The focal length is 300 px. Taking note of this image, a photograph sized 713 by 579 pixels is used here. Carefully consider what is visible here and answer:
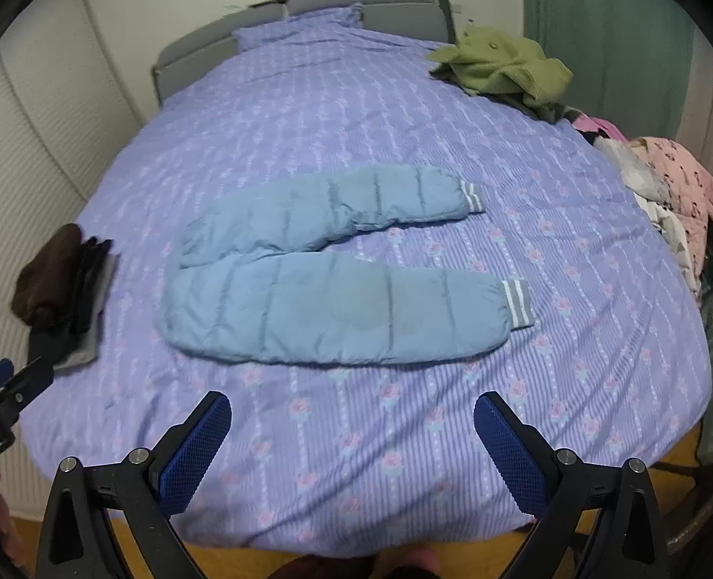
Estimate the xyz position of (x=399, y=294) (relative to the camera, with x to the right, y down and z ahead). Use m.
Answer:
(0.051, 0.006, 0.349)

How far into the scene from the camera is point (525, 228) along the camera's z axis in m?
0.404

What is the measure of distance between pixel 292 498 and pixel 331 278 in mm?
271

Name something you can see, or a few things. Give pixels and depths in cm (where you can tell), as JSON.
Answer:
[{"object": "olive green garment", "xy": [501, 66]}, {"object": "light blue quilted pants", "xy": [339, 287], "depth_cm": 35.9}]

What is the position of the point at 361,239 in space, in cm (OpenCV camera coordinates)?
(0.7, -7.3, 42.3)

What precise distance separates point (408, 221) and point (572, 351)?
29.2cm

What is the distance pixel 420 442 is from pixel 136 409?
41.0 centimetres

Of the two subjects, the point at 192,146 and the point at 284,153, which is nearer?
the point at 284,153

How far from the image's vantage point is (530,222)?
0.408 m

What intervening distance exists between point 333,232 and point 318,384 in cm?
20.9

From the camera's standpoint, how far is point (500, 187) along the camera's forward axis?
17.87 inches

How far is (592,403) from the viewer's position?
10.35 inches

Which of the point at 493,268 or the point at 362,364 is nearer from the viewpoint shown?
the point at 362,364

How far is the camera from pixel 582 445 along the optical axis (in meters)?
0.240

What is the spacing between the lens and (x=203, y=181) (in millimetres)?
565

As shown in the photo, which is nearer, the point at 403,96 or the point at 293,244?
the point at 293,244

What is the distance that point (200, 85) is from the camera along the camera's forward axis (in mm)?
1092

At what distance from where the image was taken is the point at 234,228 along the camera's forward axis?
0.426 metres
